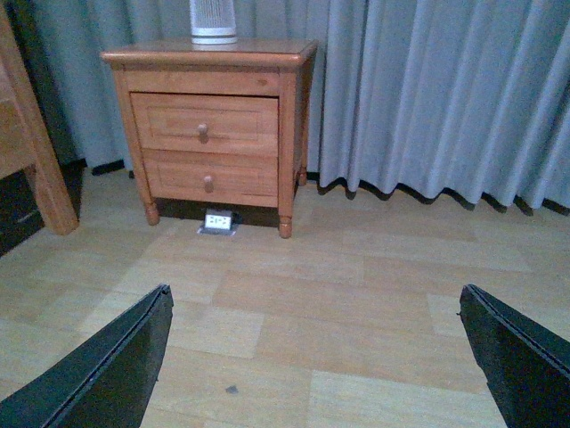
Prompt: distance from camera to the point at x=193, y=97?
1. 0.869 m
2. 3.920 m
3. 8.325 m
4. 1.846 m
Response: 1

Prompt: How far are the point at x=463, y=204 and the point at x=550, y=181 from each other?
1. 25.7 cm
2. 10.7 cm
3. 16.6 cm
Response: 1

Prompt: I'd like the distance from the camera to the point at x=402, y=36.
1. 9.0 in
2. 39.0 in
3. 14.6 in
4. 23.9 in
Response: 2

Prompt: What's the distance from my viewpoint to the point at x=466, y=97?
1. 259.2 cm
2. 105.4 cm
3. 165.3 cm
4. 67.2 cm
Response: 2

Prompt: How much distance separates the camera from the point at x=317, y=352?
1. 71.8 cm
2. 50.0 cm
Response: 1

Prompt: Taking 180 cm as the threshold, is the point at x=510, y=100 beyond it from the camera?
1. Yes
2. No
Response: 2

